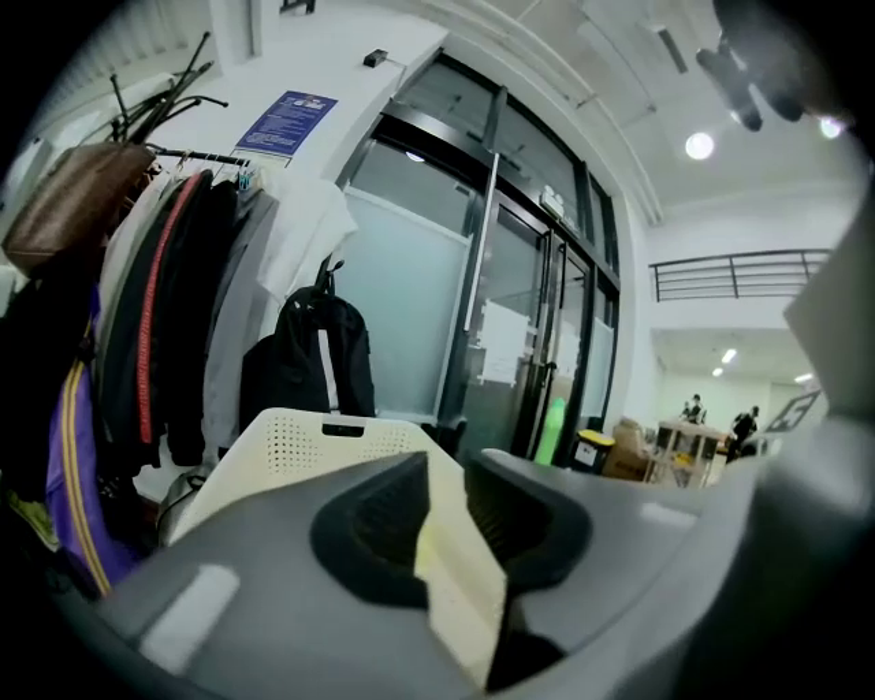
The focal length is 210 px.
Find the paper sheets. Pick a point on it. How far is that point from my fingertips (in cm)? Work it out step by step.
Where the fingertips would meet: pixel (457, 443), depth ≈ 11.0 cm
Paper sheets: pixel (509, 342), depth ≈ 152.4 cm
Forward = object depth - fingertip depth = 152.4 - 11.0 = 141.4 cm
Right of the fingertips ≈ 49.4 cm
Down from the fingertips ≈ -10.5 cm
Straight-line distance = sqrt(forward^2 + right^2 + down^2) = sqrt(141.4^2 + 49.4^2 + (-10.5)^2) = 150.1 cm
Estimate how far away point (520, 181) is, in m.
1.440
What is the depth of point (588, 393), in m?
2.235
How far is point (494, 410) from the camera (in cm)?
149.9
